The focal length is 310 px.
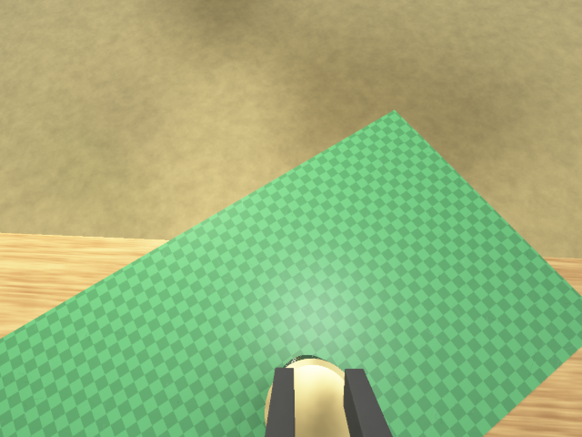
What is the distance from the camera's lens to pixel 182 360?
13.18 inches

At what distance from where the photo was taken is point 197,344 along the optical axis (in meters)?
0.34

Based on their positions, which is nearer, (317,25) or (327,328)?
(327,328)

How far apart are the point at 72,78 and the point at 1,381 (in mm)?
1693

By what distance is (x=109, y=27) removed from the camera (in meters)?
1.69

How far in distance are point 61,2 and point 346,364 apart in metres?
2.42

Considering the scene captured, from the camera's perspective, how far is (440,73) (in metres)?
1.53

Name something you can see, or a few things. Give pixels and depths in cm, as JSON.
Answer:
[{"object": "can", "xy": [316, 398], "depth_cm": 21.2}]

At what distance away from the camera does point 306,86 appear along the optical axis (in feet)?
4.96

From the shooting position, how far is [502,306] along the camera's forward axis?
0.35 m

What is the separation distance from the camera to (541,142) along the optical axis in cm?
136.7

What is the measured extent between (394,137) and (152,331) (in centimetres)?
39.2

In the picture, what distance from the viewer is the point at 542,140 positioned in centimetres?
137.0

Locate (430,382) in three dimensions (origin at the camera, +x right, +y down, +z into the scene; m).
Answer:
(0.144, 0.169, 0.322)

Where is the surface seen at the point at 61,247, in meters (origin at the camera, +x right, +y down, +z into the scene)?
(-0.283, 0.035, 0.386)

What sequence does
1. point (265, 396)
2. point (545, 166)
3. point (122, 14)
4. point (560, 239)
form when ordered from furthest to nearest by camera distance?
point (122, 14) → point (545, 166) → point (560, 239) → point (265, 396)

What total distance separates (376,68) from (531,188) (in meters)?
0.88

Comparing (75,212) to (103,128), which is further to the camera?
(103,128)
